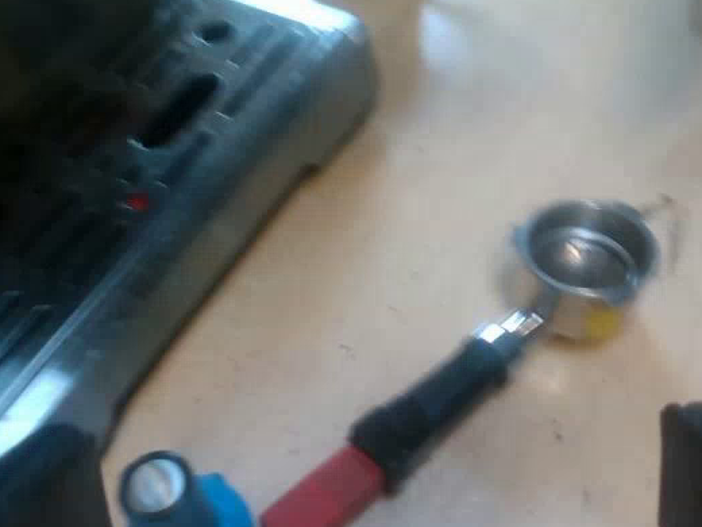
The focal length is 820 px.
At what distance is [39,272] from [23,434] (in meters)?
0.07

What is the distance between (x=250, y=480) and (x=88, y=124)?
180 millimetres

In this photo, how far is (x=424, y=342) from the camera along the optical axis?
0.37 m

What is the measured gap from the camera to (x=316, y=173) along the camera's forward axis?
439 millimetres

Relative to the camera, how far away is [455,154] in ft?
1.46

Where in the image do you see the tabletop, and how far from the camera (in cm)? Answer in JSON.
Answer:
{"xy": [478, 88], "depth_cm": 47.6}

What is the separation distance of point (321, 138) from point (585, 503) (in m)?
0.21

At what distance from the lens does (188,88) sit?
0.40 metres

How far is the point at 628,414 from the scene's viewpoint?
350mm

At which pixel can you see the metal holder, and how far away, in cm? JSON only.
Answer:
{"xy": [583, 264], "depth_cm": 36.6}

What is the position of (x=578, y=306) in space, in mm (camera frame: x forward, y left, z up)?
(340, -95, -18)

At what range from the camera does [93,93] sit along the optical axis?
39.7 cm

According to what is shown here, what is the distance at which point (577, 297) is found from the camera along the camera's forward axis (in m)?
0.34

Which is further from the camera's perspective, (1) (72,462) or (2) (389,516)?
(2) (389,516)

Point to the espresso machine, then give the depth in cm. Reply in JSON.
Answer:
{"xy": [222, 129], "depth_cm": 38.1}

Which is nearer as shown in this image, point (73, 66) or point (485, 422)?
point (485, 422)

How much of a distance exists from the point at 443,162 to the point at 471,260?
0.219ft

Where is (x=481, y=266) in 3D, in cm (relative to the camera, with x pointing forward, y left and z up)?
(39.9, -6.4, -0.2)

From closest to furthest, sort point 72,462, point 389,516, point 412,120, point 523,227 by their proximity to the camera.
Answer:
point 72,462 < point 389,516 < point 523,227 < point 412,120

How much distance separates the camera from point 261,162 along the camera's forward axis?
0.38 m
